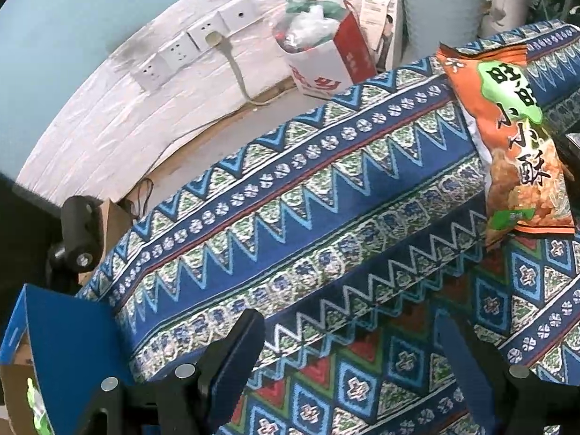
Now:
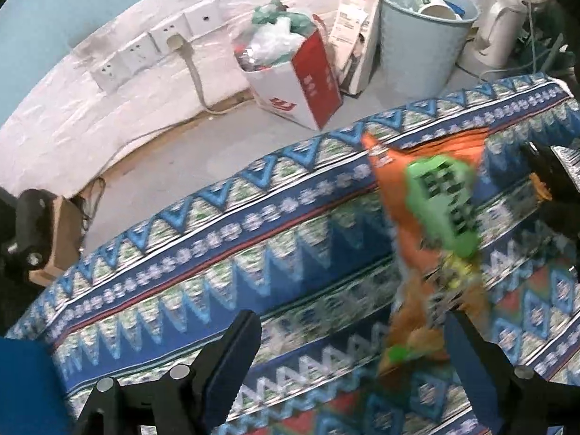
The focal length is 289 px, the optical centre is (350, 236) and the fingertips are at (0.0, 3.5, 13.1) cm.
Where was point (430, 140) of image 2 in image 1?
[488, 50]
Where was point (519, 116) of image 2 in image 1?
[546, 50]
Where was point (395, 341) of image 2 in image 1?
[495, 208]
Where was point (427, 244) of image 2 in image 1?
[505, 121]
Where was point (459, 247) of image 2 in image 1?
[531, 115]
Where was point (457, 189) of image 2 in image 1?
[518, 77]
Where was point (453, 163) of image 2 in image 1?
[509, 64]
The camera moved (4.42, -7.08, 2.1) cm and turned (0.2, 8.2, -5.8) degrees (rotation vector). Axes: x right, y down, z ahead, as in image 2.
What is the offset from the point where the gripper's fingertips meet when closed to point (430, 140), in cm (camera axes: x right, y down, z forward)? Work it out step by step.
In image 1: (488, 50)
Lens distortion: too large to triangulate
Estimated depth ≈ 15.7 cm
Right of the camera ≈ 4.6 cm
Down from the camera ≈ -5.6 cm
From the fingertips = (right, down, depth) − fingertips = (4.6, -5.6, 15.7) − (0.0, 3.5, 13.1) = (4.6, -9.1, 2.6) cm
Between the fingers? no
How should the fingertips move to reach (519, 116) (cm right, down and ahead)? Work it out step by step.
In image 1: (546, 50)
Lens distortion: too large to triangulate
Estimated depth ≈ 22.7 cm
Right of the camera ≈ 16.3 cm
Down from the camera ≈ -11.6 cm
From the fingertips = (right, down, depth) − fingertips = (16.3, -11.6, 22.7) − (0.0, 3.5, 13.1) = (16.3, -15.1, 9.6) cm
Between the fingers? no
